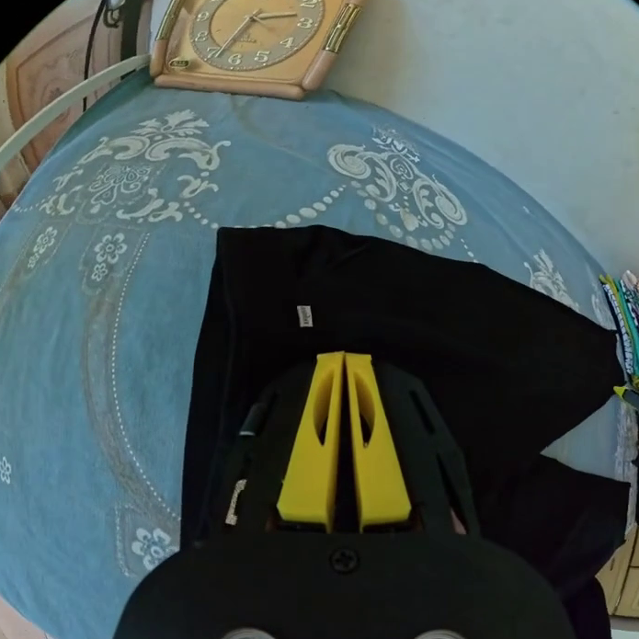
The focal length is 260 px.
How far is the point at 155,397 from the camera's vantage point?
0.576ft

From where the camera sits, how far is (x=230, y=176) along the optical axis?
298mm

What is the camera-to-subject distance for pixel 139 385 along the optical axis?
0.577 feet

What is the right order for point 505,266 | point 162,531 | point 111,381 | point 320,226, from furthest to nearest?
point 505,266
point 320,226
point 111,381
point 162,531

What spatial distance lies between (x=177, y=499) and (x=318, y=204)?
1.091 ft

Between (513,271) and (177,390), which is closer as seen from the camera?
(177,390)

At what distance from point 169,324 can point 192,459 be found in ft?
0.368

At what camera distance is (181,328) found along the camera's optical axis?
0.672ft

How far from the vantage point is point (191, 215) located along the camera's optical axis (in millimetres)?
259

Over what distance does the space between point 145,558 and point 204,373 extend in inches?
6.28

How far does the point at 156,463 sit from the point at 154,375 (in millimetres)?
69

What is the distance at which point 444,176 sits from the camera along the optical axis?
44.4 cm

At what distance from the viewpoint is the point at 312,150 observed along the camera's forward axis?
1.189ft

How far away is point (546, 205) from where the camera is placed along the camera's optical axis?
0.630 metres

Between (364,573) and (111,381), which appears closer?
(364,573)

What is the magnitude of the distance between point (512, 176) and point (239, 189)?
0.799m

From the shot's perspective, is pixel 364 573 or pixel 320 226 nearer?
pixel 364 573

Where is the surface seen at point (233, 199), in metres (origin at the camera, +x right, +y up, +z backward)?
(-0.100, 0.140, -0.281)

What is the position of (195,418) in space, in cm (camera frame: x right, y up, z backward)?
(-9.6, -7.1, -17.4)

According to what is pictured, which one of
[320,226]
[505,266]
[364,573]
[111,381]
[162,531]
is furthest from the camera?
[505,266]

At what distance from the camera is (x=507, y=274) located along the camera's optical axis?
37.0 centimetres

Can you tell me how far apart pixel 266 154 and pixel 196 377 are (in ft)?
1.031

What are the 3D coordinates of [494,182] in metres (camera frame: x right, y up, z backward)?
(0.432, 0.375, -0.530)
